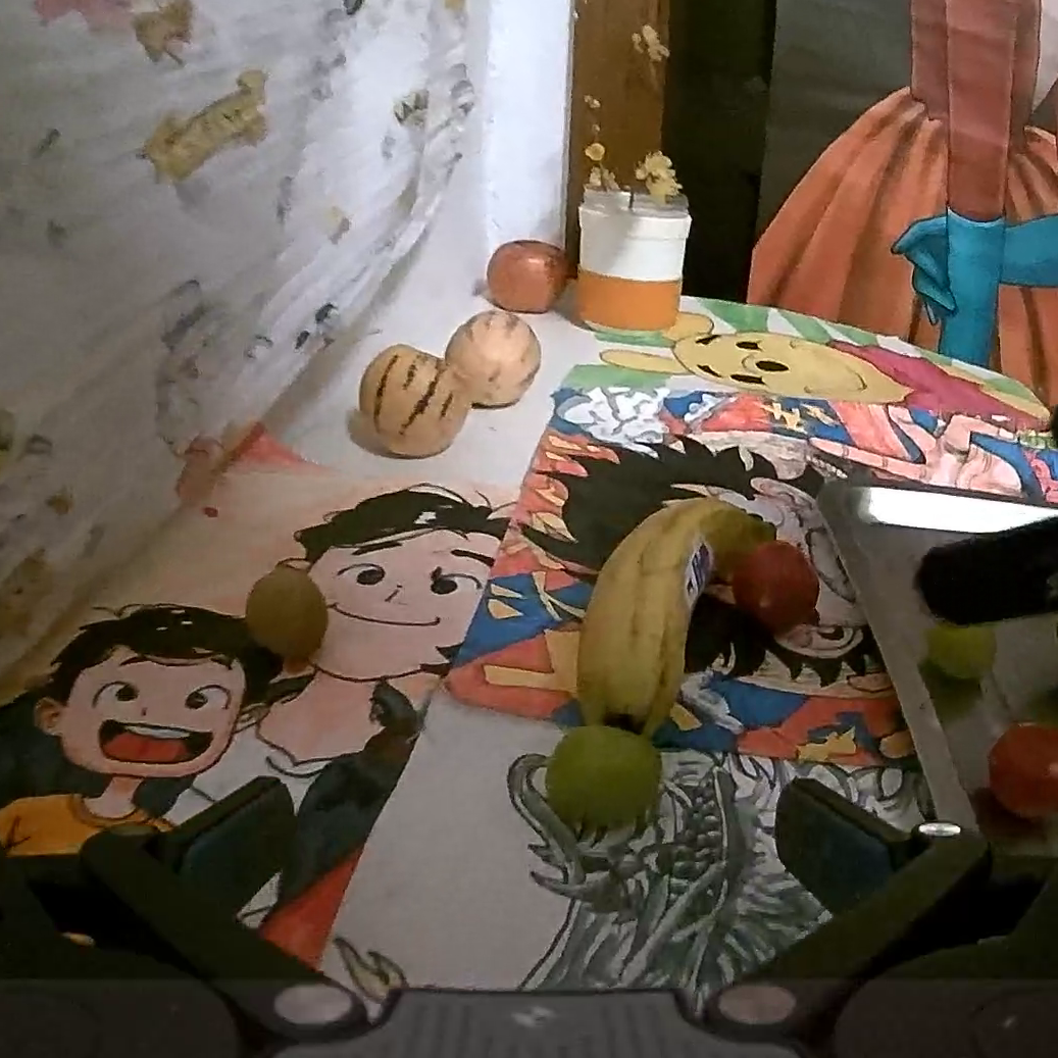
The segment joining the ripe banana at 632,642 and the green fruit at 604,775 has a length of 3.9 centimeters.
